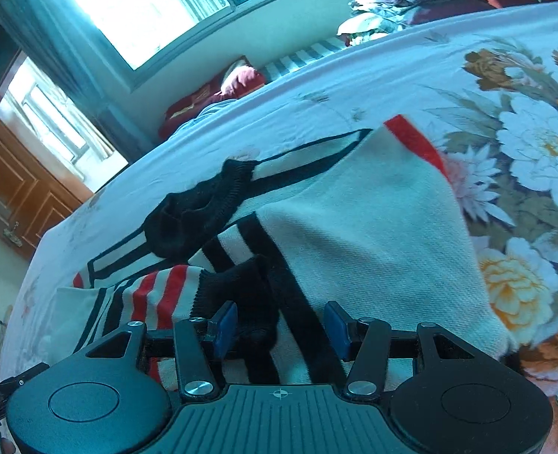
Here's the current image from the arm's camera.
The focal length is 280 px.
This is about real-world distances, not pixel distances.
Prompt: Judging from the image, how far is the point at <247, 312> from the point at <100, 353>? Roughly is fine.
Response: The distance separating the point at <247, 312> and the point at <100, 353> is roughly 5 inches.

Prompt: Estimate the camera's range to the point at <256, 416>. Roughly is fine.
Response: The z-distance from the camera to the point at <256, 416> is 2 inches.

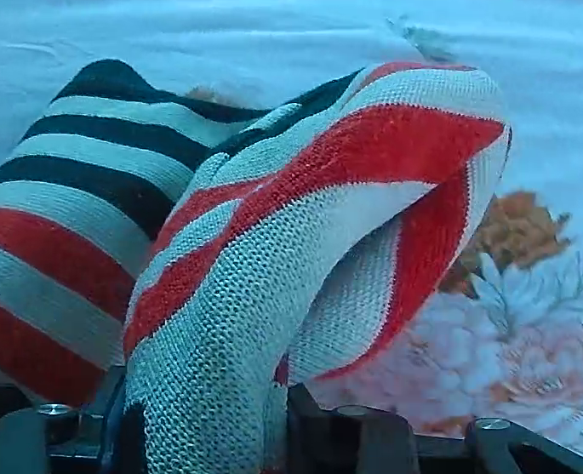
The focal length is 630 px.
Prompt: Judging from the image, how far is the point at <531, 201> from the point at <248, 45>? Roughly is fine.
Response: The distance separating the point at <531, 201> and the point at <248, 45> is roughly 8 inches.

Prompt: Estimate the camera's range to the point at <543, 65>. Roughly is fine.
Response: The z-distance from the camera to the point at <543, 65> is 13 inches.

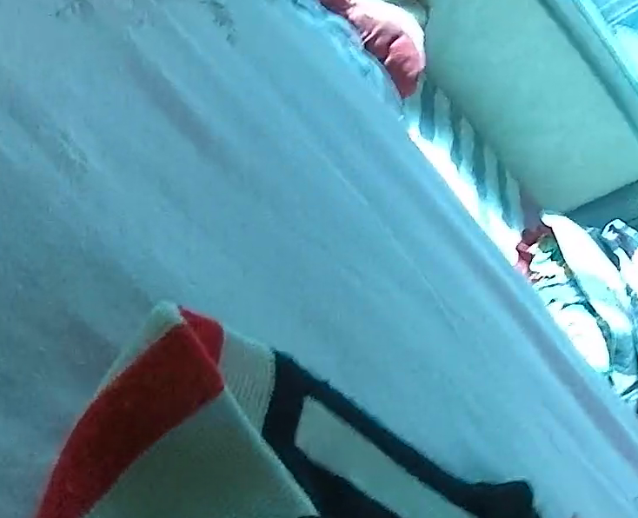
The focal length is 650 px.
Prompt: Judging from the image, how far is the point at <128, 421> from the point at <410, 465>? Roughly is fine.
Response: The distance separating the point at <128, 421> and the point at <410, 465> is roughly 5 inches.

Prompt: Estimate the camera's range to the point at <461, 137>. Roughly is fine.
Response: The z-distance from the camera to the point at <461, 137> is 64 inches.

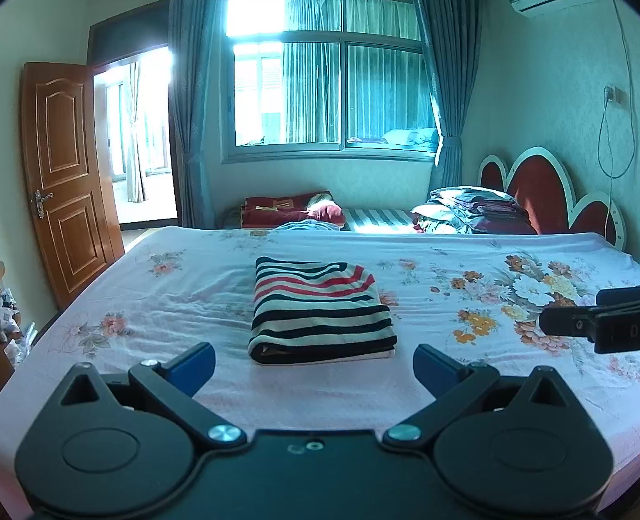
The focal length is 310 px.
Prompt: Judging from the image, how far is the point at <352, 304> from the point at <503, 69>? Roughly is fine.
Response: The distance separating the point at <352, 304> and the point at <503, 69> is roughly 96 inches.

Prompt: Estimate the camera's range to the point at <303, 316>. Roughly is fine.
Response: The z-distance from the camera to the point at <303, 316> is 18 inches.

